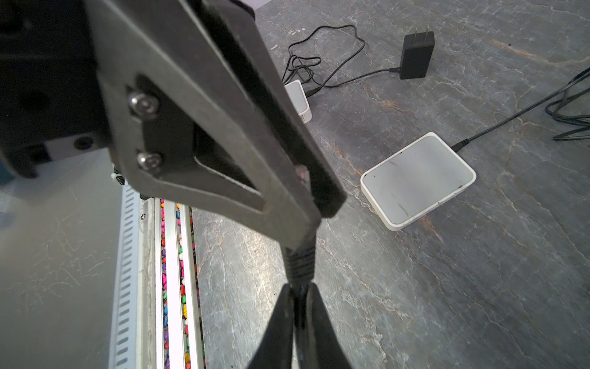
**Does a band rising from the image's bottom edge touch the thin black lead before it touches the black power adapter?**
Yes.

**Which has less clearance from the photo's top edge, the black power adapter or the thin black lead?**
The black power adapter.

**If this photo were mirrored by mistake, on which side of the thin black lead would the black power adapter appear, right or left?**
Right.

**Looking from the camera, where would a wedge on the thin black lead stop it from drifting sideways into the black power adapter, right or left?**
Left.

